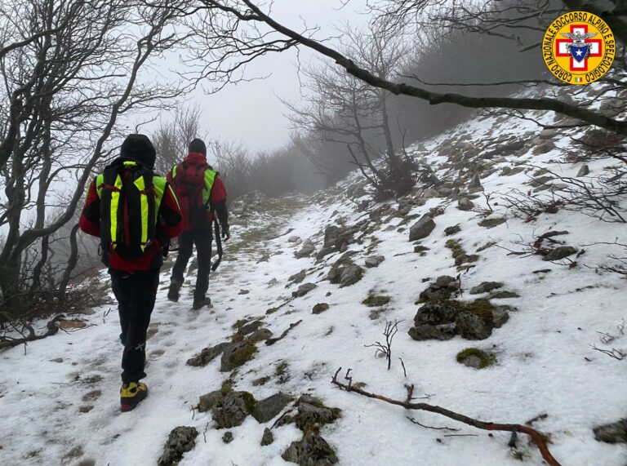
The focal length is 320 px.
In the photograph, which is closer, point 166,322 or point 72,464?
point 72,464

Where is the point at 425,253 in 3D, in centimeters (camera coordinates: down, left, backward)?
(22, -122, -343)

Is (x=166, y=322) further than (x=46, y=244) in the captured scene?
No

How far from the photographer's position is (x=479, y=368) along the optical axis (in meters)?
1.58

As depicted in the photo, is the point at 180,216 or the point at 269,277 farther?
the point at 269,277

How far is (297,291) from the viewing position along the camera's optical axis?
12.2 ft

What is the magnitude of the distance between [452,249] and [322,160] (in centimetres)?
2060

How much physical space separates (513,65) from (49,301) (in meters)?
17.2

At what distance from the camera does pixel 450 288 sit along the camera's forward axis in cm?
244

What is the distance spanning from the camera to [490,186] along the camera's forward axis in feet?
16.3

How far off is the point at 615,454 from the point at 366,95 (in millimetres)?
9894

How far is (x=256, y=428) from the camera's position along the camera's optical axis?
5.40 ft

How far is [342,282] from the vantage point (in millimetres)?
3389

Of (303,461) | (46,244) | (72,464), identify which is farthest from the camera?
(46,244)

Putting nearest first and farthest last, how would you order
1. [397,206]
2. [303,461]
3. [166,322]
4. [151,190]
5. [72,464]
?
[303,461]
[72,464]
[151,190]
[166,322]
[397,206]

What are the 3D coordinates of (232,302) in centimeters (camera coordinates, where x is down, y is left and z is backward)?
(93, 109, -424)

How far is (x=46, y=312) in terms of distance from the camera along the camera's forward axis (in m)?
3.63

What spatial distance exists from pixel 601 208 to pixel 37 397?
436 centimetres

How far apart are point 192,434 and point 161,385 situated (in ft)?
2.66

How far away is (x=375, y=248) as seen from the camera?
168 inches

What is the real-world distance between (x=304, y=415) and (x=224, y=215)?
9.45ft

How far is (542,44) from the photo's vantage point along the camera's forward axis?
227 centimetres

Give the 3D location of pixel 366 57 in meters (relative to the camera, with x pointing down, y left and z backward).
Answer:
(-5.59, -1.68, -10.09)
